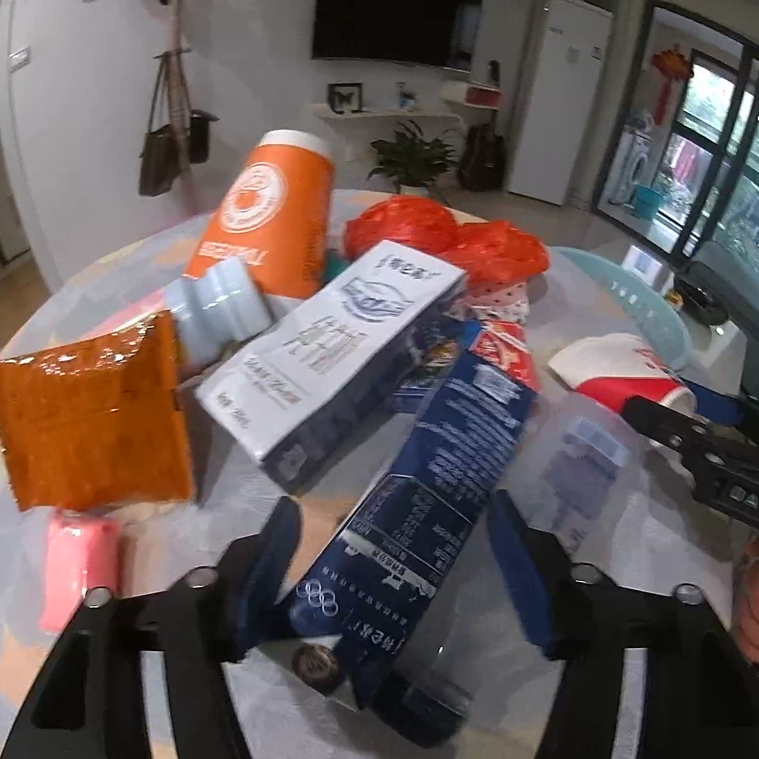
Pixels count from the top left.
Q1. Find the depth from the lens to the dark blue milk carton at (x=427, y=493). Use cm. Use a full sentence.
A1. Seen from the camera, the dark blue milk carton at (x=427, y=493) lies at a depth of 12.3 cm.

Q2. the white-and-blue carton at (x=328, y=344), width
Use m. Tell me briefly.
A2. Width-wise, the white-and-blue carton at (x=328, y=344) comes in at 0.058 m.

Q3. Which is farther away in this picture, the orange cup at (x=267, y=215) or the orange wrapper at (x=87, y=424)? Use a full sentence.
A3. Between the orange cup at (x=267, y=215) and the orange wrapper at (x=87, y=424), the greater distance from the camera belongs to the orange cup.

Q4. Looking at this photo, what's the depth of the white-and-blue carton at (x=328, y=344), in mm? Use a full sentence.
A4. In this image, the depth of the white-and-blue carton at (x=328, y=344) is roughly 153 mm.

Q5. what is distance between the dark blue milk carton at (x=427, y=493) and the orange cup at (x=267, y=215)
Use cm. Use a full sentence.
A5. The direct distance between the dark blue milk carton at (x=427, y=493) and the orange cup at (x=267, y=215) works out to 15.6 cm.

